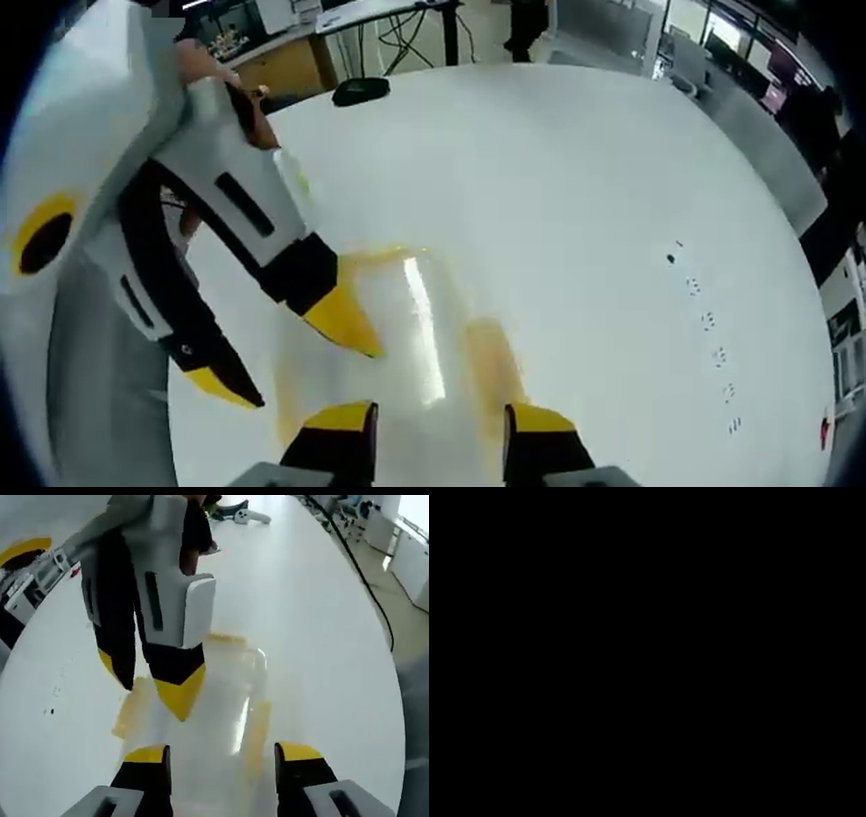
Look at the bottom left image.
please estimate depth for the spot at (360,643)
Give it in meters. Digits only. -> 0.232
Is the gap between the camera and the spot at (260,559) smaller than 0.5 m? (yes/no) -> yes
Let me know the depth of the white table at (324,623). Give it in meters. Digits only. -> 0.261
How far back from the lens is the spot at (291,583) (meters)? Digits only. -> 0.323
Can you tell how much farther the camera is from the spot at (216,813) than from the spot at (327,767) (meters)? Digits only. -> 0.086
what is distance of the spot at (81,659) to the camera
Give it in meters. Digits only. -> 0.294
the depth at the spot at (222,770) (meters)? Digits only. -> 0.176
